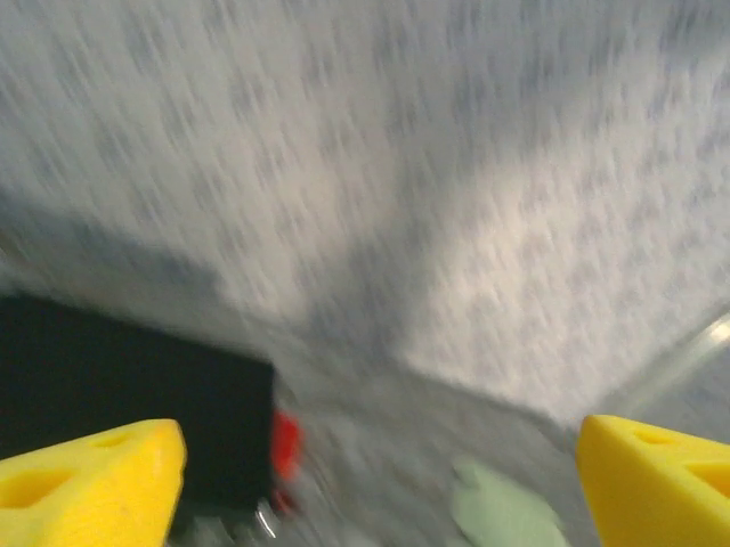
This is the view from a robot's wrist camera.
line length the surface at (394, 60) to the patterned back wall at (456, 172):
0.168 m.
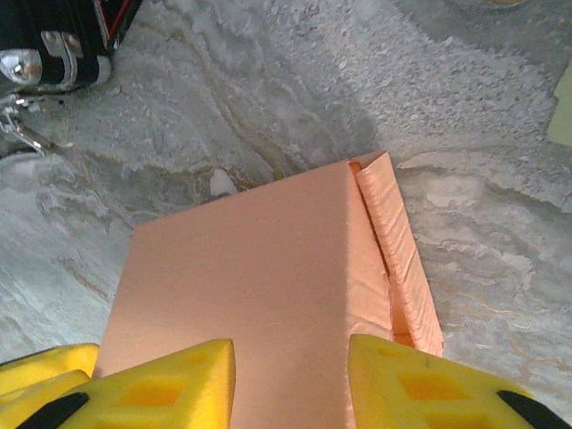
line length the lid at (251, 273) to the surface at (487, 415):
0.101 m.
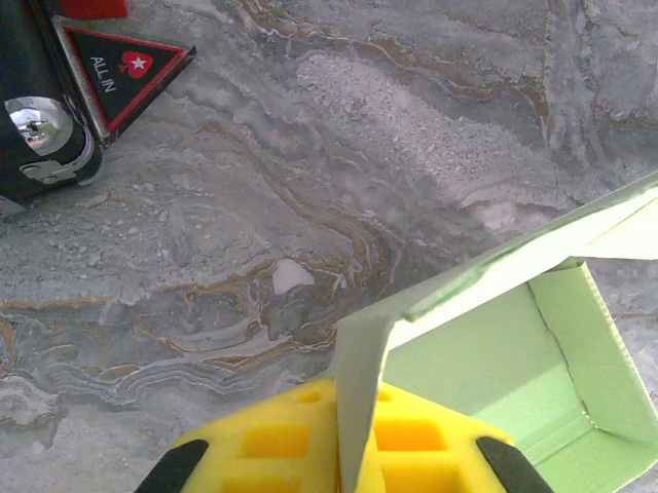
line length the red-edged triangular label at (118, 64) to the black case at (32, 154):
0.083 m.
